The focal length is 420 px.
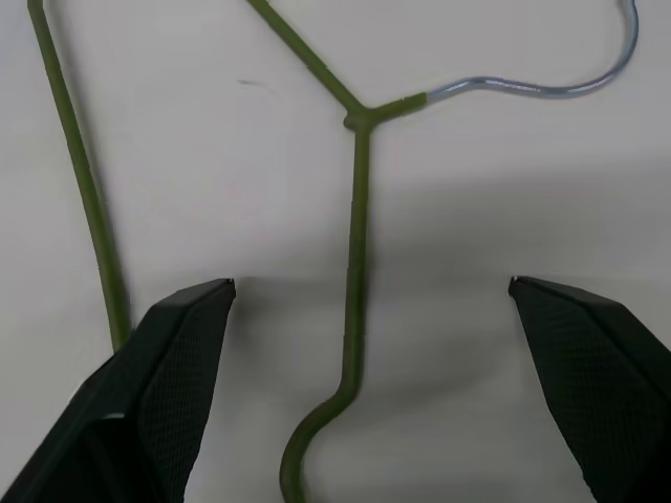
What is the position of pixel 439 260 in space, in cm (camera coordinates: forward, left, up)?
(10.2, -2.7, -0.2)

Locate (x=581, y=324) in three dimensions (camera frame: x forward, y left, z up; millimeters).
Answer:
(73, -45, -13)

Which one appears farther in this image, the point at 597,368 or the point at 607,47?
the point at 607,47

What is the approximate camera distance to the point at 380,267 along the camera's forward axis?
0.10 meters

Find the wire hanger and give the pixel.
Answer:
[355,240]

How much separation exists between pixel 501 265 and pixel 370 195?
37 millimetres

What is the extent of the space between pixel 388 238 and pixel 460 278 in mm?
20

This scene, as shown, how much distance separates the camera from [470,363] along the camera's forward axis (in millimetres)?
98

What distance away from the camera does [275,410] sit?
0.10m

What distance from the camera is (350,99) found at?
0.346 feet

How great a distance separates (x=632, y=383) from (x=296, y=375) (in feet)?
0.22

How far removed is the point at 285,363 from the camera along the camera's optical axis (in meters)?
0.10

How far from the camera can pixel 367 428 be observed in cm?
9.6

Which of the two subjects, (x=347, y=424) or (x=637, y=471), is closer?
(x=637, y=471)

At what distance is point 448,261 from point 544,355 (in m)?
0.03

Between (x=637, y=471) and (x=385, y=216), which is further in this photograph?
(x=385, y=216)

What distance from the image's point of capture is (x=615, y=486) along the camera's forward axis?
6.5 centimetres

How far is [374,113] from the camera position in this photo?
0.10 m
